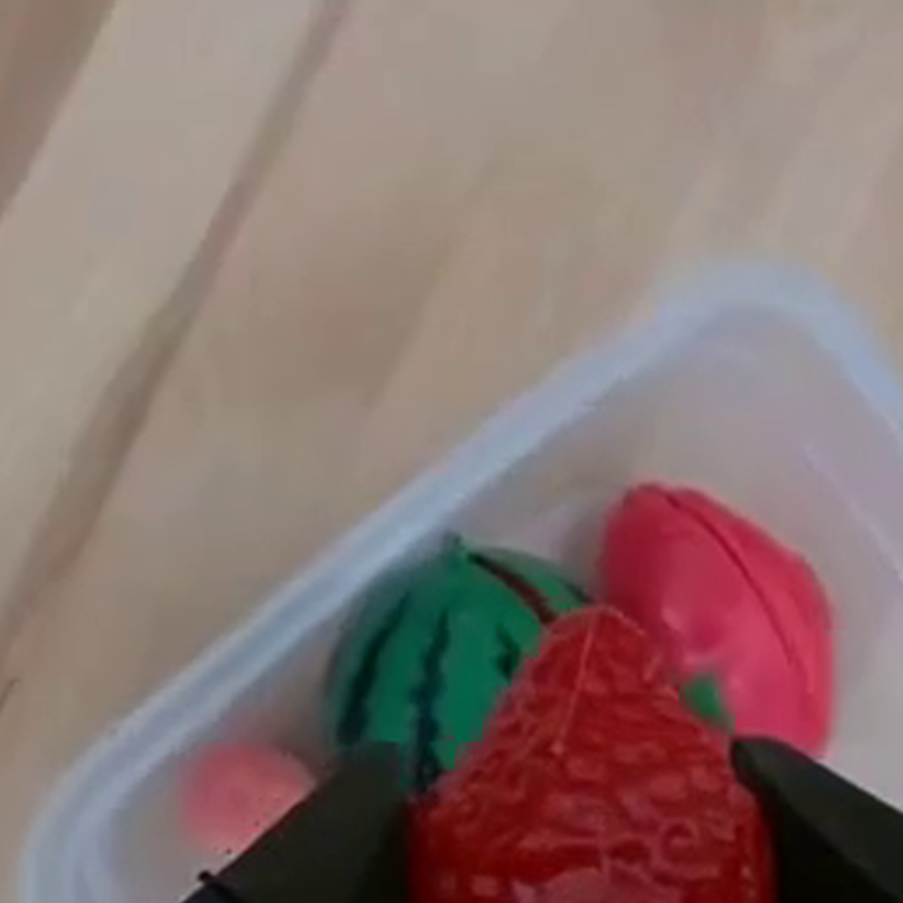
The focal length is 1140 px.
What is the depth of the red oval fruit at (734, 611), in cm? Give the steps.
Real span ≈ 6.4 cm
Edges: (620, 499), (835, 709)
Apparent span = √((835 - 620)² + (709 - 499)²) = 301 px
Depth = focal length × real span / apparent span = 1140 × 6.4 / 301 = 24.2 cm
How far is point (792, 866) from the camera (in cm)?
8.6
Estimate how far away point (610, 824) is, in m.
0.088
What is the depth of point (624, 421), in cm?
28.0
